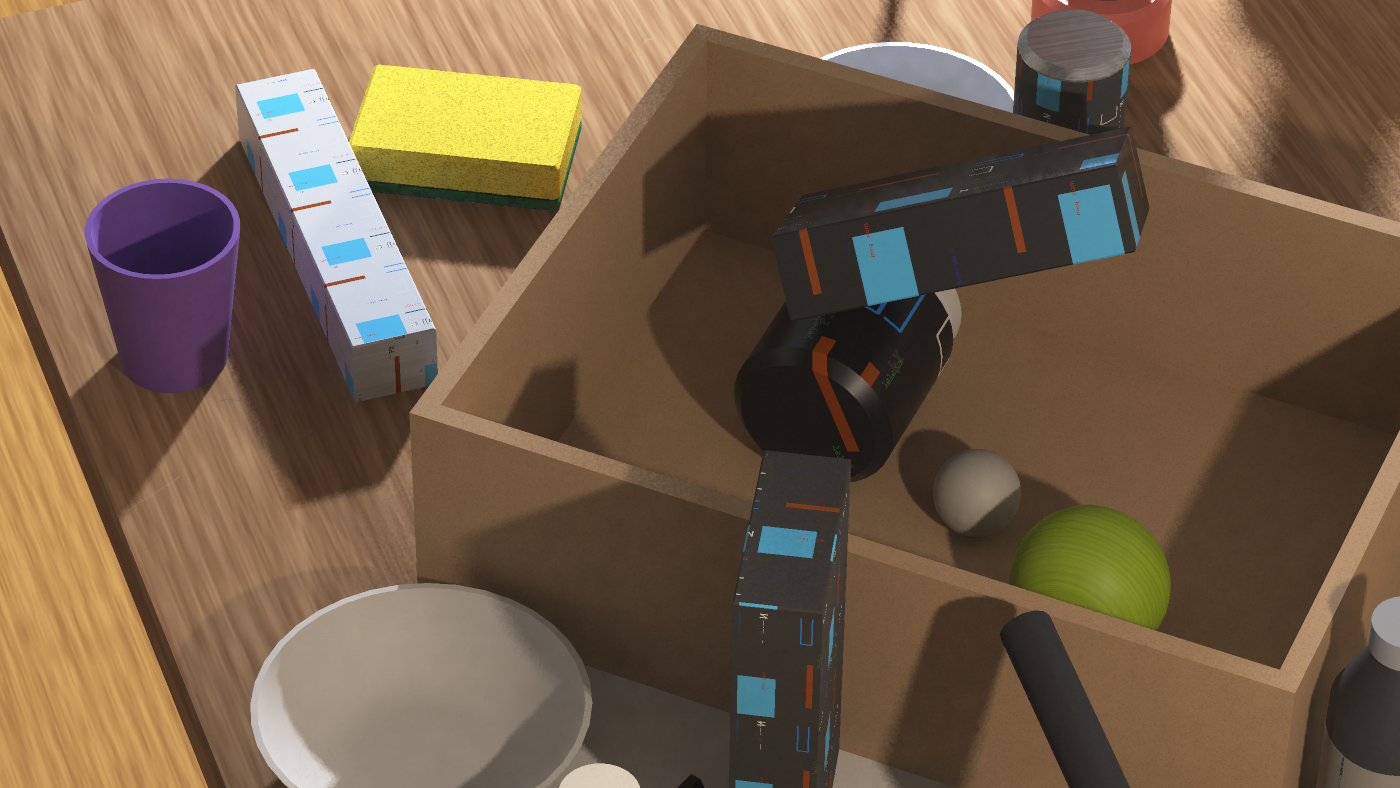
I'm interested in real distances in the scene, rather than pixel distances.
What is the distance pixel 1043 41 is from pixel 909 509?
231 mm

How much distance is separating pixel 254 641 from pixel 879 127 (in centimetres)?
38.5

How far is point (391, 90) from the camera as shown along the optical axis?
2.289 m

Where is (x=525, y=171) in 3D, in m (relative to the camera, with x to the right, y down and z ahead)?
(-0.085, -0.109, 2.249)

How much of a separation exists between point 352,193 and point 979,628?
18.10 inches

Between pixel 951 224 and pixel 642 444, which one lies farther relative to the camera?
pixel 642 444

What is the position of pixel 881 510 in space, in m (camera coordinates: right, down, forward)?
(0.083, 0.053, 2.104)

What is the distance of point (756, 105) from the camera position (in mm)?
2184

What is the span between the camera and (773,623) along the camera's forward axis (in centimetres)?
182.2

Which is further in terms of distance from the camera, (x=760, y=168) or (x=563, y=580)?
(x=760, y=168)

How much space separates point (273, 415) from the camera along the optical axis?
84.76 inches

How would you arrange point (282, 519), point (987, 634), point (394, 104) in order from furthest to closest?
point (394, 104), point (282, 519), point (987, 634)

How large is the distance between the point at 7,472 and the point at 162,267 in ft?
2.932

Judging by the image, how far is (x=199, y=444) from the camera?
213.8cm

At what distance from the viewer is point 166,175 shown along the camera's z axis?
2.282 metres

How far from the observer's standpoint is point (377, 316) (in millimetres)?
2152

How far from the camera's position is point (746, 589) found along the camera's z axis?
5.982ft
